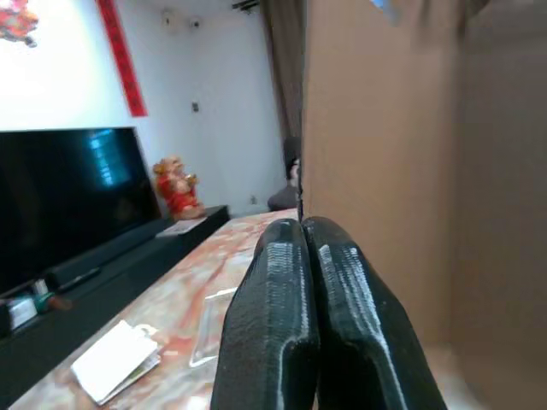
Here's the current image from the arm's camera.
Where along the depth axis is the white packet at pixel x=115, y=362, counting from the camera in millimeters? Reply in plain English.
=> 441 mm from the camera.
Where along the depth axis is the point at x=206, y=274, counting from the camera in millimeters? Reply in plain English.
=> 732 mm from the camera.
Where along the depth axis is the point at x=276, y=231, counting from the camera in millimeters? Reply in plain English.
=> 79 mm from the camera.
Where along the depth axis is the point at x=192, y=350, counting from the camera in millimeters? Reply in plain English.
=> 455 mm from the camera.
Where along the depth axis is the point at x=190, y=339, counting from the camera in millimeters? Reply in plain English.
=> 485 mm from the camera.
Where along the depth axis is the point at x=264, y=247, counting from the camera in millimeters? Reply in plain English.
=> 74 mm from the camera.
Tell me if the point at x=238, y=247 is nearer to the camera than 1000 mm.
=> Yes
Distance of the point at x=63, y=372 from the lens in millimeters? Reply in plain English.
=> 482 mm.
